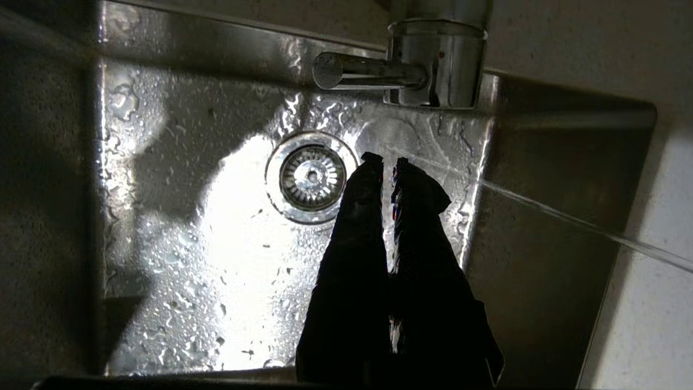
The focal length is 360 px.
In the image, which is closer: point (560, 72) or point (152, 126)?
point (560, 72)

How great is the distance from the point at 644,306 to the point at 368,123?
14.04 inches

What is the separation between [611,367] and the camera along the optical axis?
0.360m

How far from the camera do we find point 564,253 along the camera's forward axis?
1.192ft

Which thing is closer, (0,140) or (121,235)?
(0,140)

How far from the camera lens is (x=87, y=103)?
0.385m

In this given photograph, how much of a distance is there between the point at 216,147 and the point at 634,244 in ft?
1.474

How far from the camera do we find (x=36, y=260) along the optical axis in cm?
34.2

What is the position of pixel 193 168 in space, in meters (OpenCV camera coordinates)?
(-0.182, -0.031, 0.431)

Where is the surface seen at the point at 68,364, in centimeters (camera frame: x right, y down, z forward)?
(-30.9, 18.9, 39.9)

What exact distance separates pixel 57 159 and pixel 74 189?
4.2cm

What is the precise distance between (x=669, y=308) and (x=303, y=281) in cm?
41.4

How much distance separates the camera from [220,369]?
1.606 feet

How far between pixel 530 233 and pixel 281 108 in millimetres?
325

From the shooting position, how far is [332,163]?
1.534ft

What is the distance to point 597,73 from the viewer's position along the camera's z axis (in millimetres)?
279

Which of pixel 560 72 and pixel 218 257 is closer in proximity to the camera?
pixel 560 72

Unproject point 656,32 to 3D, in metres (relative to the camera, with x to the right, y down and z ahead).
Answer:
(0.238, -0.125, 0.275)

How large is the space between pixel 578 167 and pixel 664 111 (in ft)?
0.255

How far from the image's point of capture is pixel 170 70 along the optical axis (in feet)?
1.317

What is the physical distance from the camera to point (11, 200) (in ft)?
1.011
